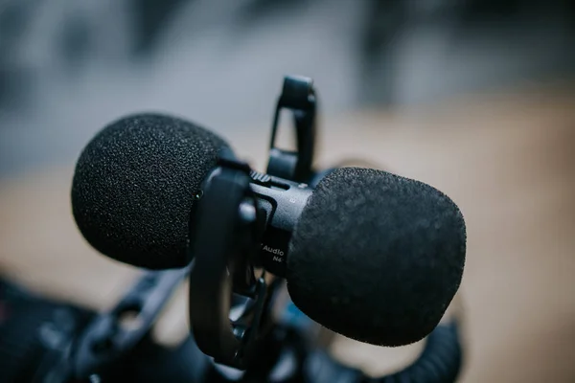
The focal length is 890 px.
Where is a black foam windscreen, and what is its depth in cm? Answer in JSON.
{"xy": [377, 256], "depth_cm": 21.3}
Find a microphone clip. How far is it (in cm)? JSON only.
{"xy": [227, 268], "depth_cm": 21.1}
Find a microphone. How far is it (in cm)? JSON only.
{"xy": [319, 230], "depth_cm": 21.8}
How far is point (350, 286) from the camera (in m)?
0.215
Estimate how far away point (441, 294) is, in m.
0.218
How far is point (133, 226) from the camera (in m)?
0.246
